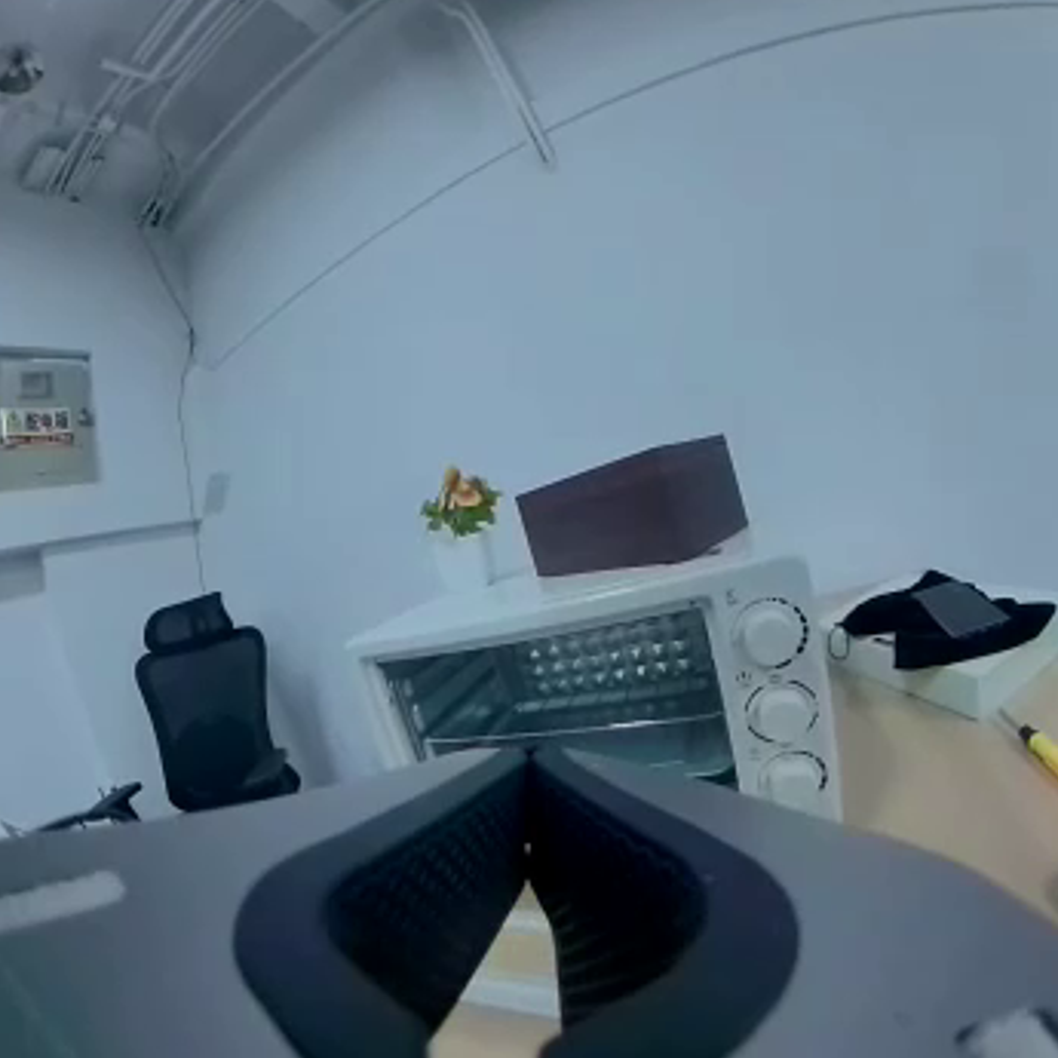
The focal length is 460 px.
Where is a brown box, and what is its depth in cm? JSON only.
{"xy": [654, 507], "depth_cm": 37.9}
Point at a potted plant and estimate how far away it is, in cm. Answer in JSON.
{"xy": [458, 519], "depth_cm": 56.5}
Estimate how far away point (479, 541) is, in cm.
56.1
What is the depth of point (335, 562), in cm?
152.7
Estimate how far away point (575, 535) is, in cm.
45.9
